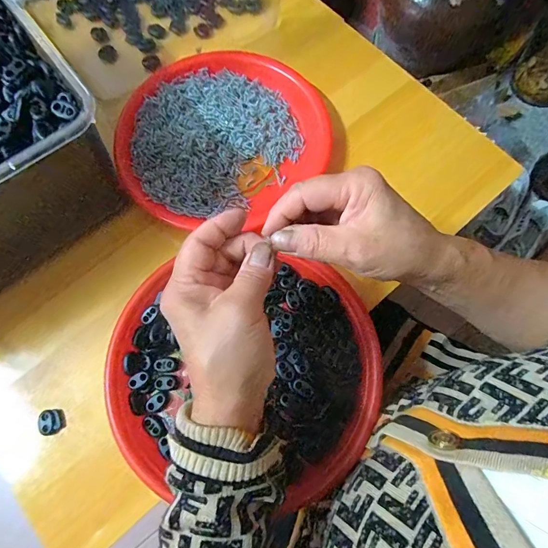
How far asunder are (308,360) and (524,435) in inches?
7.04

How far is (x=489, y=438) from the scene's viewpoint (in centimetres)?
20.0

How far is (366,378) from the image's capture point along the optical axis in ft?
1.097

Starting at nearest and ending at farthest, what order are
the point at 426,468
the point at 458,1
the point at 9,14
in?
the point at 426,468 → the point at 9,14 → the point at 458,1

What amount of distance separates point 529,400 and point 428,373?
20.7 centimetres

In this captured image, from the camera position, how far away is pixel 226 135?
16.31 inches

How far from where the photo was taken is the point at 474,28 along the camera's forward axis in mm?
862

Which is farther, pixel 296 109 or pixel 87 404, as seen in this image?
pixel 296 109

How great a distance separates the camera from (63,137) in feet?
0.897

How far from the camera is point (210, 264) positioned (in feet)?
0.792

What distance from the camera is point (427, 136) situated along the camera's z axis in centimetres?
43.7

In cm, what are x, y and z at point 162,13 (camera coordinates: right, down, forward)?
(-14.5, -33.8, 49.3)

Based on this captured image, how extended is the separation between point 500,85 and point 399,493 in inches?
46.04

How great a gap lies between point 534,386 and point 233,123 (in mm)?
366

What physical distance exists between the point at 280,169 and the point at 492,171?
245 millimetres

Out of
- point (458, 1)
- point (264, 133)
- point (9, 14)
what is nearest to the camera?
point (9, 14)

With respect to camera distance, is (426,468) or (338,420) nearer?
(426,468)

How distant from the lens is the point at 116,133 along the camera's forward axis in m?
0.416

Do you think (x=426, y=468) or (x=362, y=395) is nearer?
(x=426, y=468)

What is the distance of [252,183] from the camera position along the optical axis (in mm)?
411

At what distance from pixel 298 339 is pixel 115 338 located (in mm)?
166

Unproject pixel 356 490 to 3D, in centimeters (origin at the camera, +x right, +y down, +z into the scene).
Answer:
(5.0, 13.2, 22.7)

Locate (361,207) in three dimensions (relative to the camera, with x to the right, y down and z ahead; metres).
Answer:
(0.054, -0.041, 0.232)
